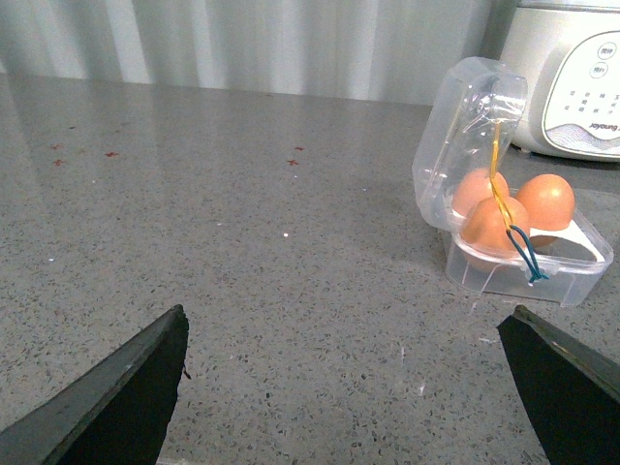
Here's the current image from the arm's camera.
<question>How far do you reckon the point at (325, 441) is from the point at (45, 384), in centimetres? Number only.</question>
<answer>14.2</answer>
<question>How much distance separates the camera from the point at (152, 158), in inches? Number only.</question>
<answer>17.3</answer>
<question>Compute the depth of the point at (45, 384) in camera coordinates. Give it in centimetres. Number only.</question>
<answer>19.2</answer>
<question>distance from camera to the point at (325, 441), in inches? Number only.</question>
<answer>6.9</answer>
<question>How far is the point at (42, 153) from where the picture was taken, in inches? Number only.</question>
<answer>17.2</answer>
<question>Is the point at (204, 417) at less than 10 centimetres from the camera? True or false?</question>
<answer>False</answer>
